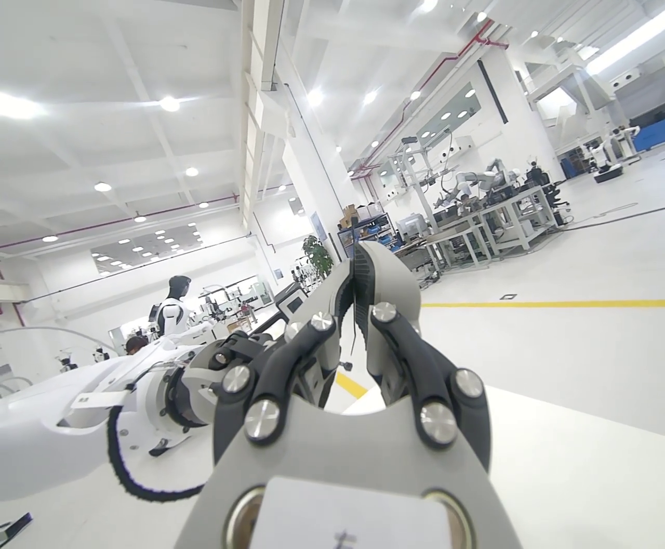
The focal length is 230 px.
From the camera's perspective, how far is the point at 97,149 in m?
3.746

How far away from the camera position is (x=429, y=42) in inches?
145.00

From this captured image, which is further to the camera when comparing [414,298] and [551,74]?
[551,74]

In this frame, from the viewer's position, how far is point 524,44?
185.28 inches

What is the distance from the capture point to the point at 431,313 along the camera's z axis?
2682 millimetres

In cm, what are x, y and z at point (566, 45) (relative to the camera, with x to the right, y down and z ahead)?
(438.4, -433.9, 472.9)

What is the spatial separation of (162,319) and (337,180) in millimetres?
3063

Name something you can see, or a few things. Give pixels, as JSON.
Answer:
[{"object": "thin black zip tie", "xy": [353, 332]}]

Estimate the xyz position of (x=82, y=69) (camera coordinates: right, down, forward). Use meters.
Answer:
(-3.237, -2.247, 2.740)

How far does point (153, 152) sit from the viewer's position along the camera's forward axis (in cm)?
423.5

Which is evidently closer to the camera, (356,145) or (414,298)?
(414,298)

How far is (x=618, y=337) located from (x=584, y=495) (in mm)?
1666

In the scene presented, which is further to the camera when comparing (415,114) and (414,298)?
(415,114)

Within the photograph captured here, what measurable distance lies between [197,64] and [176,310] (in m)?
3.360

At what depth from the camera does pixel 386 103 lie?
5.129 meters

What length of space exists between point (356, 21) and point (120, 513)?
17.457 feet

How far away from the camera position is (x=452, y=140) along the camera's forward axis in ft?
18.301

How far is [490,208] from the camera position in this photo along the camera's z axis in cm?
339.0
